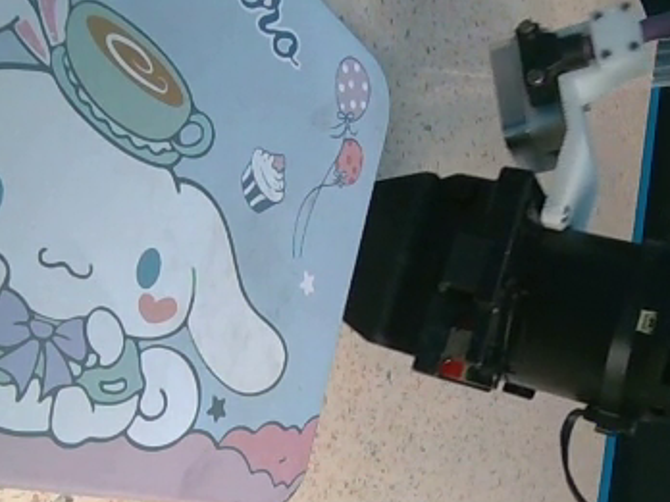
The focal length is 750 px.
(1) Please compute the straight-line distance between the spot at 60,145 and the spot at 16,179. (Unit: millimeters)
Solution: 11mm.
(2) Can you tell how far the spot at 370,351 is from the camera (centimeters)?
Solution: 35.3cm.
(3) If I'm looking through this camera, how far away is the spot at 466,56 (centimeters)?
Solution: 42.5cm.
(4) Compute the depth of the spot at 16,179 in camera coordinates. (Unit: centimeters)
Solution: 13.5cm.
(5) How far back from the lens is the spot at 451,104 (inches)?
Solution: 16.2in.
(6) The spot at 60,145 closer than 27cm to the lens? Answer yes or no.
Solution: Yes.
